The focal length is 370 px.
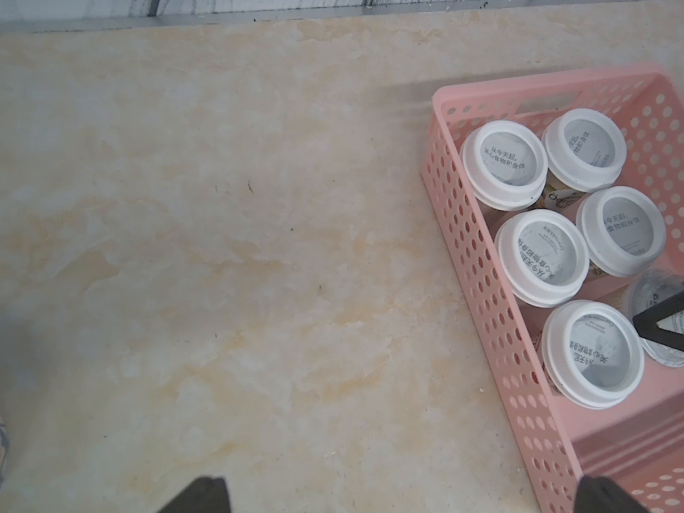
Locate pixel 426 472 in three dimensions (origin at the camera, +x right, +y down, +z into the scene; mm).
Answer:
(65, 153, 272)

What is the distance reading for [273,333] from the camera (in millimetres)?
301

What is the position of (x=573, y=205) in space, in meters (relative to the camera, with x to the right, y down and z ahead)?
(0.218, -0.044, 0.327)

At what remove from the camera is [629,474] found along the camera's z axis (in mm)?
273

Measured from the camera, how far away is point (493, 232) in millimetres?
322

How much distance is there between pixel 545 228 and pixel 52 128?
410 millimetres

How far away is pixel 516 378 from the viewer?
0.843 ft

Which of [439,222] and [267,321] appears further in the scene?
[439,222]

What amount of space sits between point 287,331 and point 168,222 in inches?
5.11

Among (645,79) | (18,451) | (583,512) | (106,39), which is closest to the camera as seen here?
(583,512)

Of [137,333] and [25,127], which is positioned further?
[25,127]

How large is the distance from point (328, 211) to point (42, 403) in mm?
239

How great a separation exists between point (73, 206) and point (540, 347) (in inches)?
14.85

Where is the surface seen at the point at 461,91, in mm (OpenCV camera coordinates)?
(98, -124, 296)

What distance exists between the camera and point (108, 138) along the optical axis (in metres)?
0.351

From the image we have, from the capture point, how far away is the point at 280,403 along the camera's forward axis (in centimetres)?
28.4

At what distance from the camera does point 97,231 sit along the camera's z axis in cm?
32.2

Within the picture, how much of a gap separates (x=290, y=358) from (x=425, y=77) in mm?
309

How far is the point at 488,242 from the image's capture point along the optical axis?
0.252 m

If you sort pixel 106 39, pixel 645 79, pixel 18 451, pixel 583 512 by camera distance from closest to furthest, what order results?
pixel 583 512
pixel 18 451
pixel 645 79
pixel 106 39

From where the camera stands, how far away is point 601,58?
0.446 meters

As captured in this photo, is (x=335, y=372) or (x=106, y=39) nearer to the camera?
(x=335, y=372)

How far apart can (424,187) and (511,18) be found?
10.65 inches
